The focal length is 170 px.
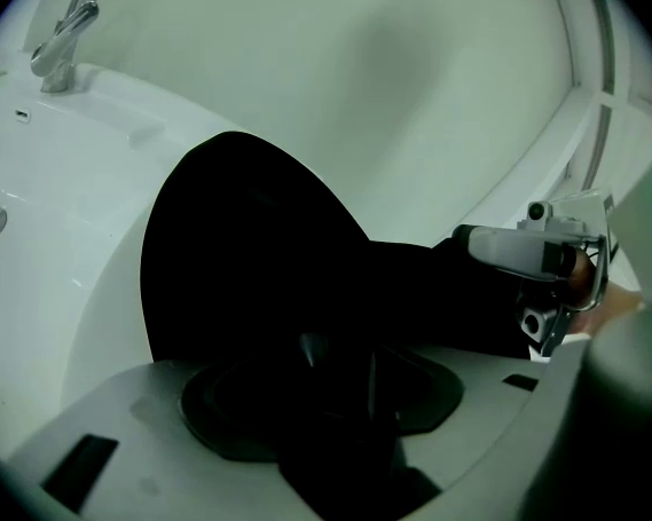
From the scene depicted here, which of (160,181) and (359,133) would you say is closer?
(160,181)

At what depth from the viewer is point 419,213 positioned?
66.4cm

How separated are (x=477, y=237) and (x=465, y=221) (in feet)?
3.137

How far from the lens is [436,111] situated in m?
0.369

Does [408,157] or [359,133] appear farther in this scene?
[408,157]

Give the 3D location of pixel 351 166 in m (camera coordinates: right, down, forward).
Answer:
(0.076, -0.273, 0.460)

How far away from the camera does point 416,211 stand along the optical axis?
652 millimetres

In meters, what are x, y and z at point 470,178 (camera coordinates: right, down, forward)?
(0.639, -0.350, 0.588)

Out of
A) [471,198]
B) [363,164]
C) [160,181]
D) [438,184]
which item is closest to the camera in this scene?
[160,181]

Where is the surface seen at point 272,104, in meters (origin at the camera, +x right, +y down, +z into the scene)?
(-0.118, -0.348, 0.290)

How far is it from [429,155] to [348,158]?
29.6 centimetres

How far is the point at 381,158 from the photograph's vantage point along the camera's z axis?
1.508ft

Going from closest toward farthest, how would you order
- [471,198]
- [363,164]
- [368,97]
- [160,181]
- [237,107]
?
[160,181] → [237,107] → [368,97] → [363,164] → [471,198]

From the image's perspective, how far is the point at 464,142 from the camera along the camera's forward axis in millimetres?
460

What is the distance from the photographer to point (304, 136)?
1.210 ft

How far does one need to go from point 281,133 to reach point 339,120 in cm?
15.2

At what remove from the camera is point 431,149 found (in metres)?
0.464

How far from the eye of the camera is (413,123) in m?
0.391

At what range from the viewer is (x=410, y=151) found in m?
0.460

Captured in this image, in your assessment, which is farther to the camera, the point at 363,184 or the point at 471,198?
the point at 471,198

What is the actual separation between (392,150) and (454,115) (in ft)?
0.883

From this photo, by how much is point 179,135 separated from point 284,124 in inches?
9.81

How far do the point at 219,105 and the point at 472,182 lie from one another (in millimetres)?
969
